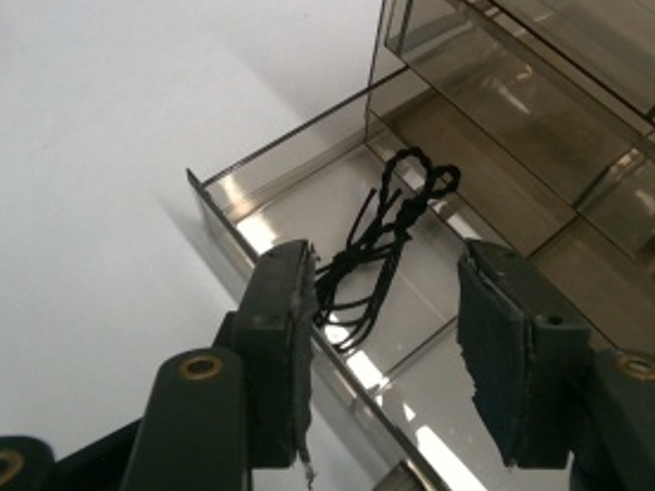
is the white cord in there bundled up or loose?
Bundled up, but it's black, not white.
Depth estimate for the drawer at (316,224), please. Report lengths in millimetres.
Depth: 179 millimeters.
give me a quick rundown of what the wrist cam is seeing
A clear plastic drawer is pulled out of a transparent, smoky-tinted drawer unit on a white surface. A bundled black twisted cord lies in the open drawer. The gripper's two dark jaws, with worn pads, are open in the foreground on either side of the cord.
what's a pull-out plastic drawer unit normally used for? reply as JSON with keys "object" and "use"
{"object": "plastic drawer unit", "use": "storing and organizing small items"}
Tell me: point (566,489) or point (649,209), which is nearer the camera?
I'd say point (649,209).
